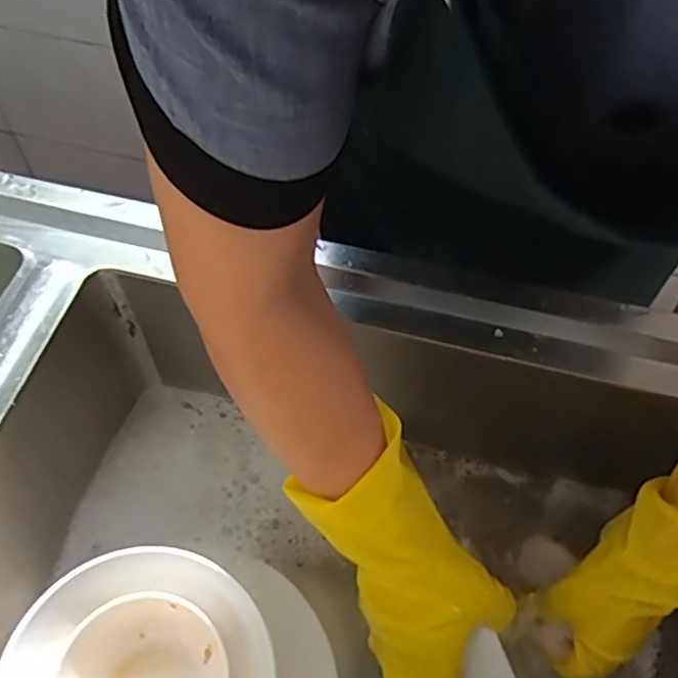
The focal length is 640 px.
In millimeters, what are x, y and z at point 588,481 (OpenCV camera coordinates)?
(213, 123, 541)

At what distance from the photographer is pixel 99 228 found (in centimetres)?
48.9

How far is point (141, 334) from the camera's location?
53.4 cm

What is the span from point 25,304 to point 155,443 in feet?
0.594

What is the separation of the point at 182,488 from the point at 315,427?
0.814 ft

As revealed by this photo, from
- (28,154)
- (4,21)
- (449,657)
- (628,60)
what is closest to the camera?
(628,60)

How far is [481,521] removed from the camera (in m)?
0.541

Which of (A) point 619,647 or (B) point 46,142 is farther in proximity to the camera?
(B) point 46,142

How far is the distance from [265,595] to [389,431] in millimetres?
229

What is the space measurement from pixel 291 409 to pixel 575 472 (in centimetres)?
31.3

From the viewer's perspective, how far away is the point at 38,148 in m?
1.356

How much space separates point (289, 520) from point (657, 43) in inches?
17.37

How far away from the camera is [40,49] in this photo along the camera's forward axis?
127.9 cm

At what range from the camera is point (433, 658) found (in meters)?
0.422

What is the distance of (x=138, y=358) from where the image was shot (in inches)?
22.35

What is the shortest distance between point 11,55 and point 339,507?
49.25 inches

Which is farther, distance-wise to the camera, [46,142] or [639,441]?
[46,142]

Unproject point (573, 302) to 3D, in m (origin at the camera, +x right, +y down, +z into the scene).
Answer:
(0.164, -0.024, 0.455)

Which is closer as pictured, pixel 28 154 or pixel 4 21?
pixel 4 21

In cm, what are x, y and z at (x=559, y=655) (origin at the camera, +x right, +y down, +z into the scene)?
(17.2, 24.8, 47.9)

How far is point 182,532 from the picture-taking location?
1.739 ft

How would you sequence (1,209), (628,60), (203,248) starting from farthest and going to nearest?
(1,209)
(203,248)
(628,60)

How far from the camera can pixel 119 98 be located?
141.3 centimetres
